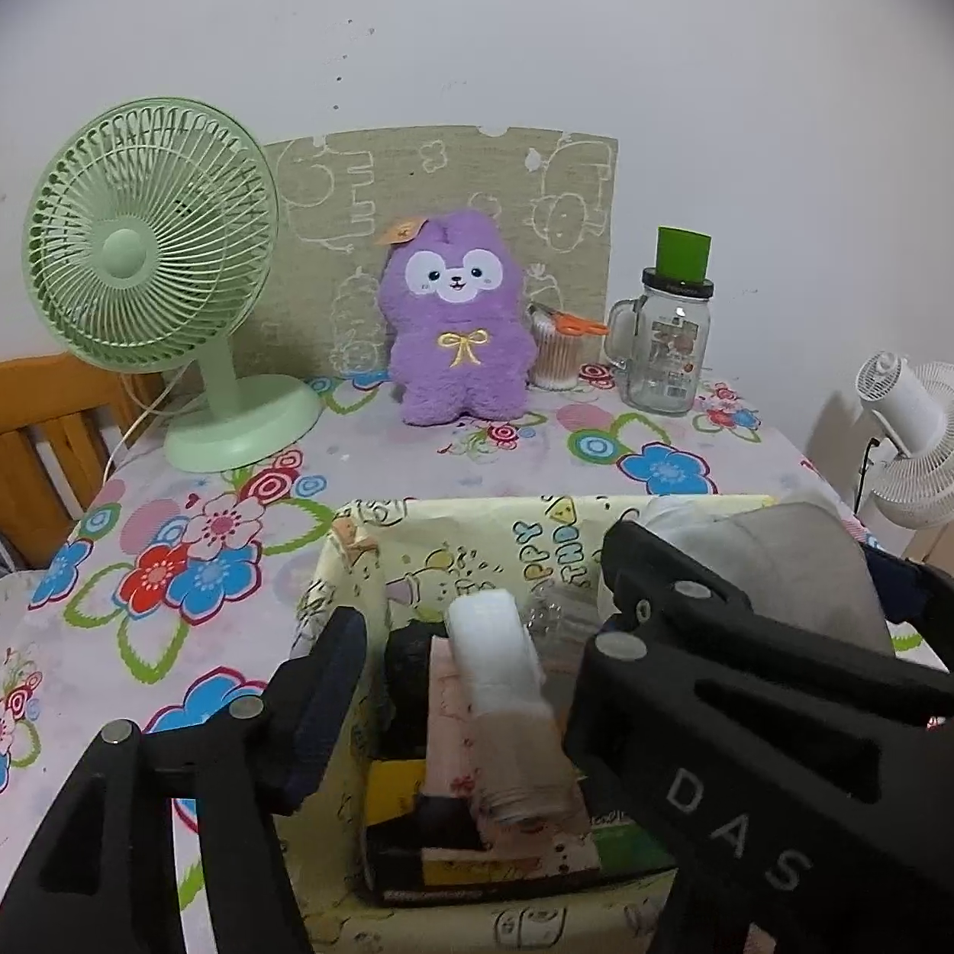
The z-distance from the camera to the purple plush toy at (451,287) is 39.1 centimeters.
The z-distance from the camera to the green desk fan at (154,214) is 20.7 centimeters.
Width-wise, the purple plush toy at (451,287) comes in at 11.7 centimeters.
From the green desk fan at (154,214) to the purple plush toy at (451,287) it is 26.1 centimeters.
